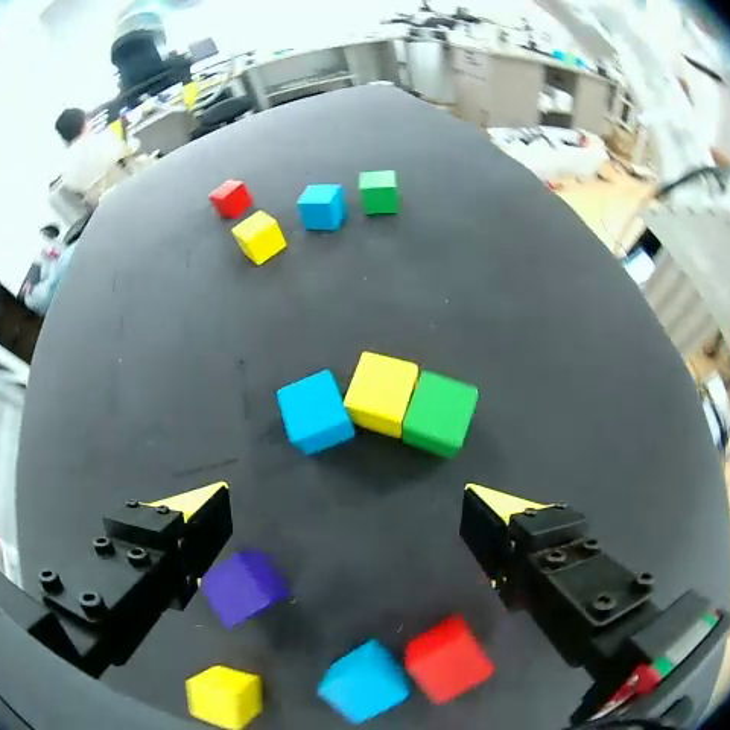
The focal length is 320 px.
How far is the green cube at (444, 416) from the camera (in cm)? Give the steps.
True size ≈ 3.0 cm
Opposite edges: (409, 405), (469, 425)
Apparent size = √((469 - 409)² + (425 - 405)²) = 63 px
Distance = focal length · true size / apparent size = 320 · 3.0 / 63 = 15.2 cm
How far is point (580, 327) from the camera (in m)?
0.181
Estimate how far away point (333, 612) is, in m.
0.135
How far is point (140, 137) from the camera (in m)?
1.631
